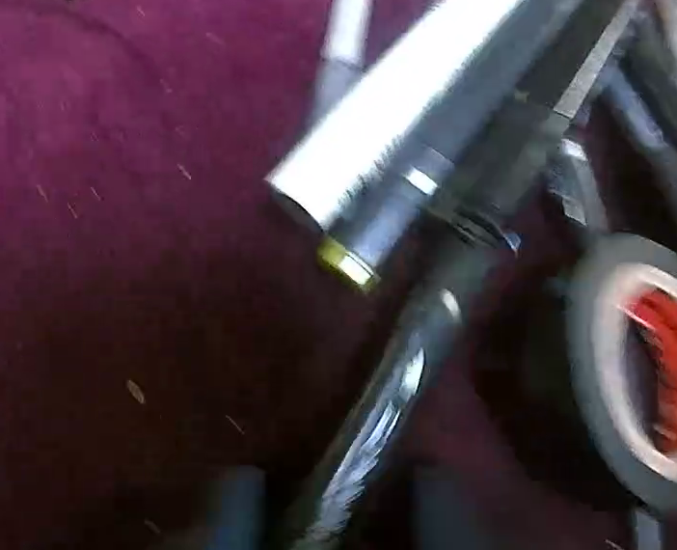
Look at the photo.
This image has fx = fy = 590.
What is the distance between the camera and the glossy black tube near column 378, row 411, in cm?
~11.4 cm
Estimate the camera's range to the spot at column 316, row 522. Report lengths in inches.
~4.3 in
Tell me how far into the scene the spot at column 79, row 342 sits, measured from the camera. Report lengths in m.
~0.132 m
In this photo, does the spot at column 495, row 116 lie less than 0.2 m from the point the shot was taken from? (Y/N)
Y
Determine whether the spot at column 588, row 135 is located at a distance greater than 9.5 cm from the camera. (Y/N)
Y
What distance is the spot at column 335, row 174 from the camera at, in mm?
~128 mm
